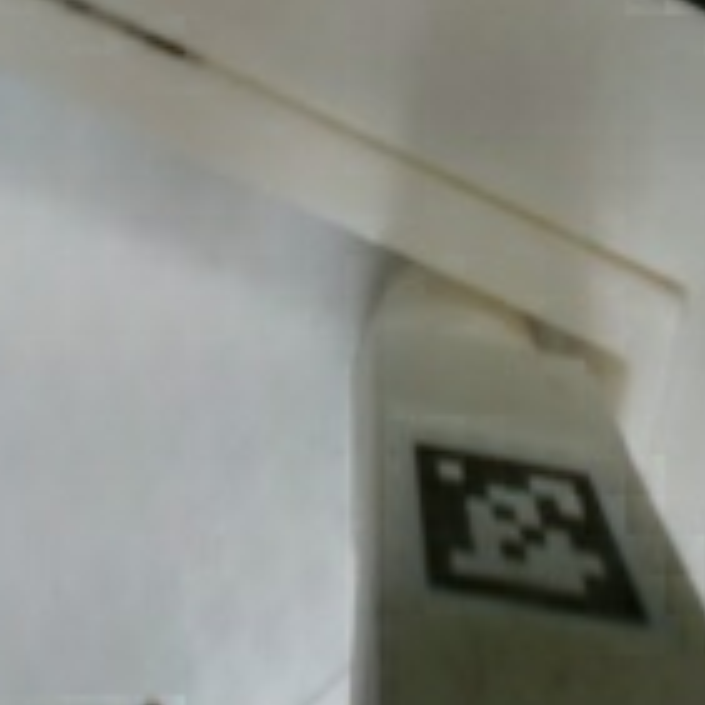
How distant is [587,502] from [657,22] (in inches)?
1.67

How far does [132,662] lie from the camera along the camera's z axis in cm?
14.8

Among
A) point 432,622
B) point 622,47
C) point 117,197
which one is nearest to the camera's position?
point 432,622

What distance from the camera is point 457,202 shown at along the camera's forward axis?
0.350 feet

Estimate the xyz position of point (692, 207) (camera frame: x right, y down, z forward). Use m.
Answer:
(0.047, -0.011, 0.106)

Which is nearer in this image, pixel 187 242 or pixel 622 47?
pixel 622 47

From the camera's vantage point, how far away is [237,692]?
5.86 inches

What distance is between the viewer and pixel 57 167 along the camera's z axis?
0.437ft

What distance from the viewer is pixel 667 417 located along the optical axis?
0.364 ft

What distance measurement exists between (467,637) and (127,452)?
91mm

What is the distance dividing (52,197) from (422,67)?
0.214 ft

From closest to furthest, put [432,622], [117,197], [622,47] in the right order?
[432,622]
[622,47]
[117,197]

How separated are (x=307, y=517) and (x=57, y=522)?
43mm

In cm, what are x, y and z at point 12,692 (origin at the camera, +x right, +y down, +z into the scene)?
(-6.0, 3.4, 14.9)

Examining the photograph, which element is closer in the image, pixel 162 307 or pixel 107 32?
pixel 107 32

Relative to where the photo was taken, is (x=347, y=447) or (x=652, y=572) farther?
(x=347, y=447)

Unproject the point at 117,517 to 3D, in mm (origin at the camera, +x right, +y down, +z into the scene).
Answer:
(-41, 16, 143)

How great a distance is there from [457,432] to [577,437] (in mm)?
15

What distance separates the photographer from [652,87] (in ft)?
0.34

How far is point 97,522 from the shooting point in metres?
0.14

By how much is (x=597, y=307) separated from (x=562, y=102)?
1.7 centimetres

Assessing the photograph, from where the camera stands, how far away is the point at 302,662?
0.15m

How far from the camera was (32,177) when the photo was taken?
0.438ft
